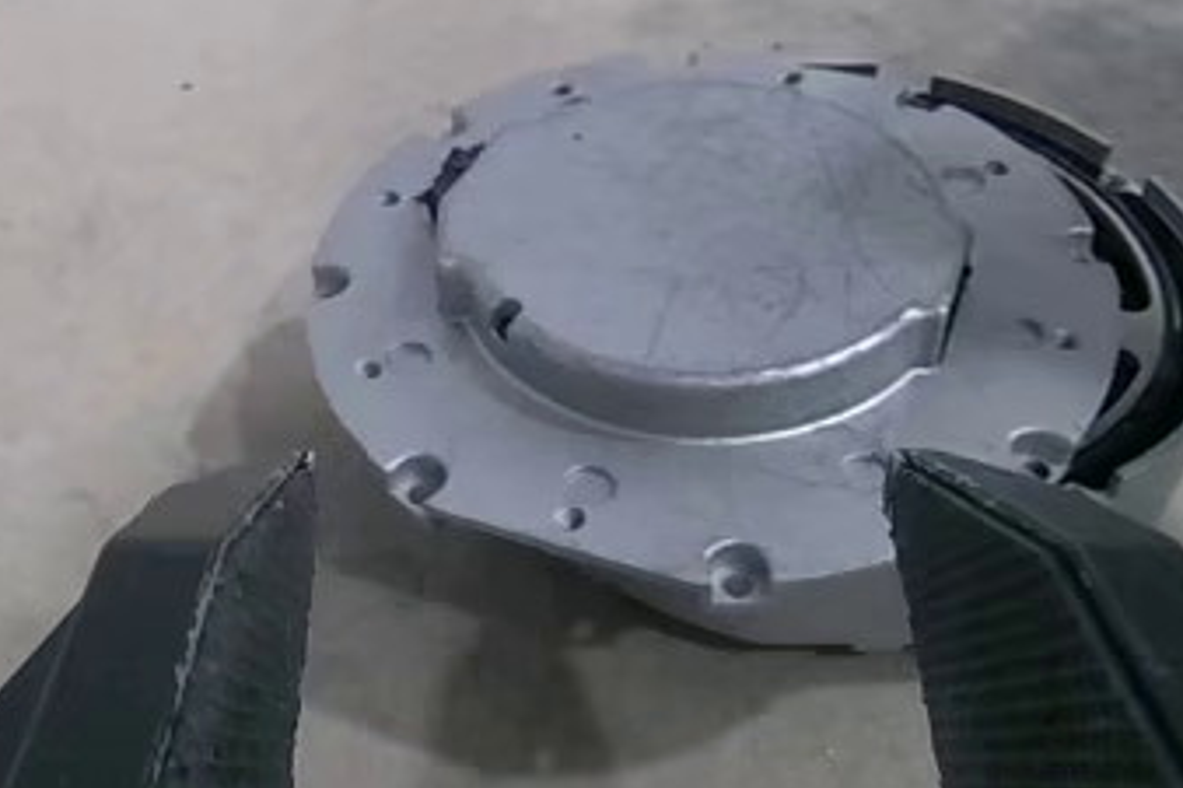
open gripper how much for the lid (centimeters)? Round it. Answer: 11 cm
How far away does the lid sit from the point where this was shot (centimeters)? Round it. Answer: 16 cm
